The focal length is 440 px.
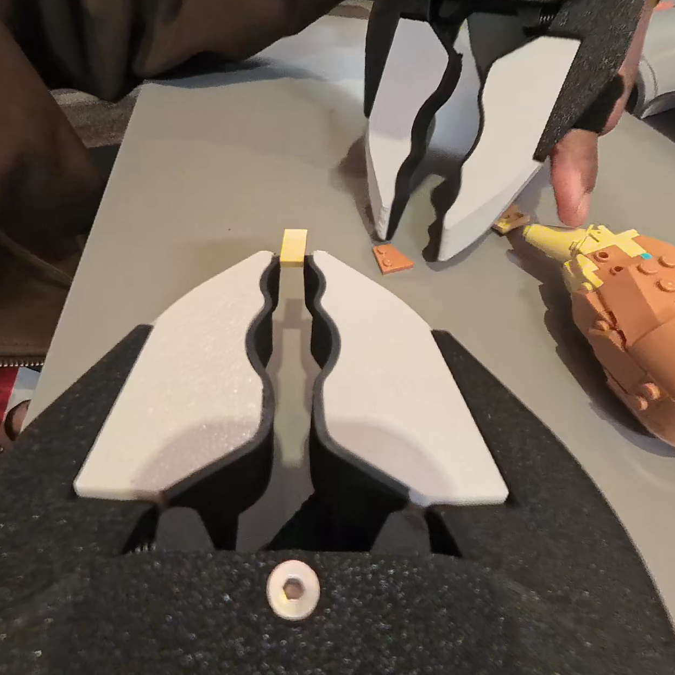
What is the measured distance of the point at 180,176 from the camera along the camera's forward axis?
0.253 metres

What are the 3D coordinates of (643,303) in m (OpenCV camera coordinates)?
(0.098, -0.013, 0.154)

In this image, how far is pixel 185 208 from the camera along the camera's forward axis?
240mm

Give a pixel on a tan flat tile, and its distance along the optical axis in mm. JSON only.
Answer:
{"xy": [293, 245], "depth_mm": 143}

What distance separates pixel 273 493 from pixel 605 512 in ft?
0.389

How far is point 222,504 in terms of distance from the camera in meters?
0.073

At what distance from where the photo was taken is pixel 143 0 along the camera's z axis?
10.01 inches

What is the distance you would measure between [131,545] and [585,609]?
0.057 m

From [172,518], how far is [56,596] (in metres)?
0.015

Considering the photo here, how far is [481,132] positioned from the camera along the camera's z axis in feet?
0.561

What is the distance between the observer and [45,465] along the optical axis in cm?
6.5

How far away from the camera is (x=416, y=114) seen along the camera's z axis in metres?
0.178

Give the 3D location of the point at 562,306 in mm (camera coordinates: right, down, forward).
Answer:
(95, -16, 201)

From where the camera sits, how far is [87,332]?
7.93 inches
